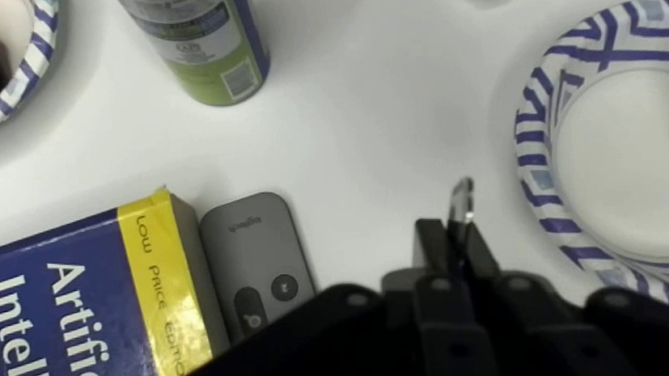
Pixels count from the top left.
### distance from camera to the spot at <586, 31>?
0.280 meters.

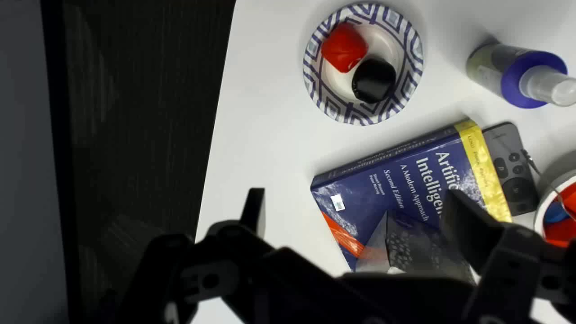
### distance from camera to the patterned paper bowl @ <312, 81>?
0.443 meters.

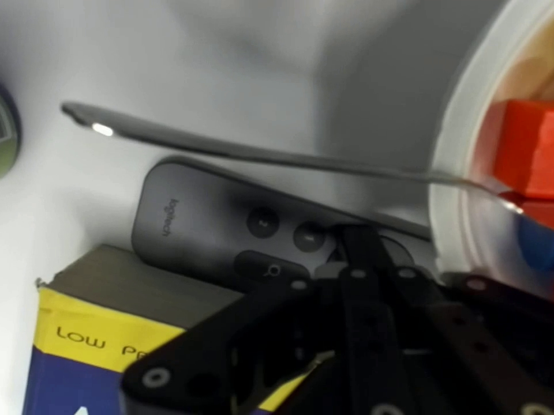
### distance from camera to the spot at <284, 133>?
0.167 meters.

